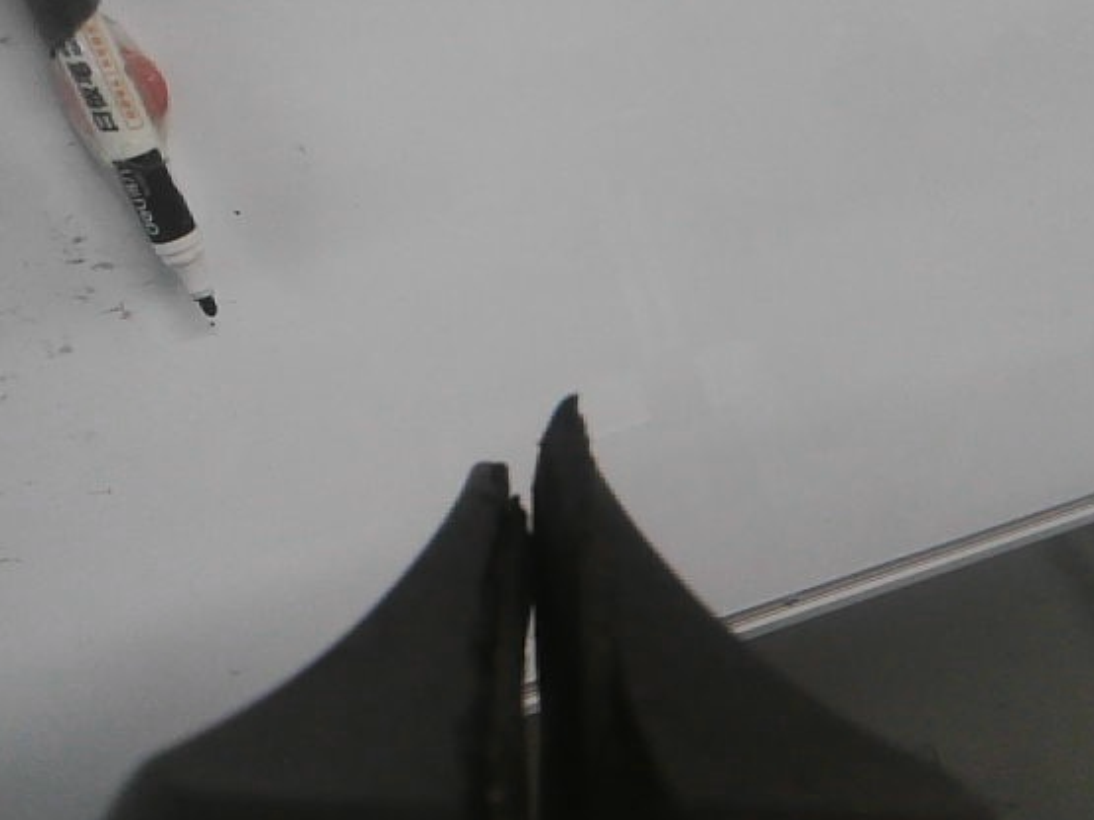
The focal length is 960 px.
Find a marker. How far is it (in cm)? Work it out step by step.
Pixel: (113, 87)
Endpoints: (67, 113), (156, 68)
Apparent size = √((156 - 67)² + (113 - 68)²) = 100 px
Actual size ≈ 2.9 cm
Depth = focal length × actual size / apparent size = 960 × 2.9 / 100 = 27.8 cm
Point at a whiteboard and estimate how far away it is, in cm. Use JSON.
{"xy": [783, 170], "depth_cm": 37.3}
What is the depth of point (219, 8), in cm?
29.8
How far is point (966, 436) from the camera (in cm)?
45.0
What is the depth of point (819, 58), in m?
0.36
